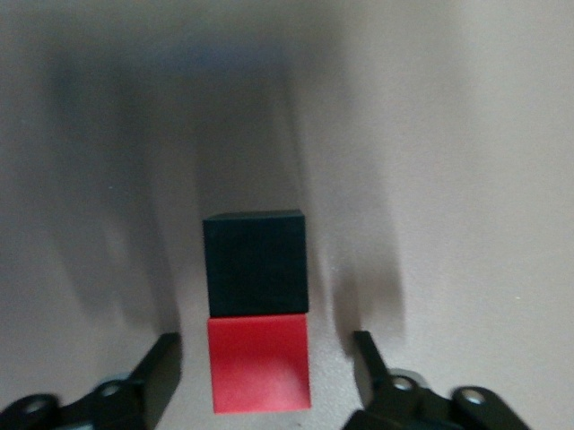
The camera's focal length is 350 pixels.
camera-to-spot at pixel (113, 202) minus camera-to-red cube seen at (261, 364), in cm? Roughly is fine. Format: JSON
Answer: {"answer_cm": 4}
camera-to-spot at pixel (319, 201) minus camera-to-spot at pixel (276, 344), in cm? Roughly is fine. Format: JSON
Answer: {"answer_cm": 4}
camera-to-spot at pixel (145, 90) minus camera-to-black cube seen at (255, 264), in cm? Roughly is fine. Format: JSON
Answer: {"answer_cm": 4}
Depth of the spot at pixel (170, 117) from the viewer, in cm? Roughly is fine. Format: JSON
Answer: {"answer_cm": 15}
Compute the depth of the spot at pixel (408, 262) in camera coordinates. Use cm. Roughly is fine. Format: JSON
Answer: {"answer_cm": 16}
Find the depth of the spot at pixel (343, 127). Use cm. Roughly is fine. Format: JSON
Answer: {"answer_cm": 15}
How far apart, point to point, are the red cube seen at (261, 364) and the black cube seen at (255, 264), in cm? Roughly is fine. Format: JSON
Answer: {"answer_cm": 3}
